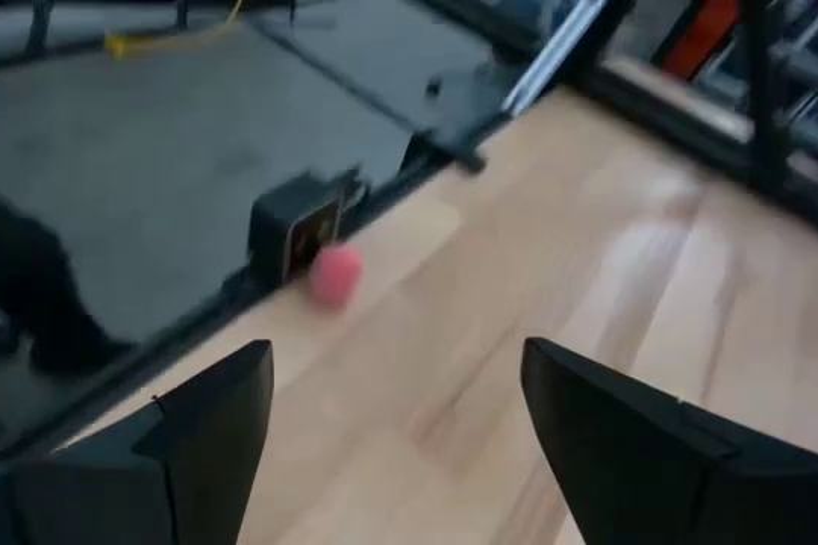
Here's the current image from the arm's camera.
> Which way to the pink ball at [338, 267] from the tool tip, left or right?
Easy: left.
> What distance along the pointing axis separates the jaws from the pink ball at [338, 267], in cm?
Estimated 15.7 centimeters.
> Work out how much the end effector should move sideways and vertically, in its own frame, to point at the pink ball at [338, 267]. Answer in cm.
The gripper should go 1.6 centimeters to the left and 3.4 centimeters down.
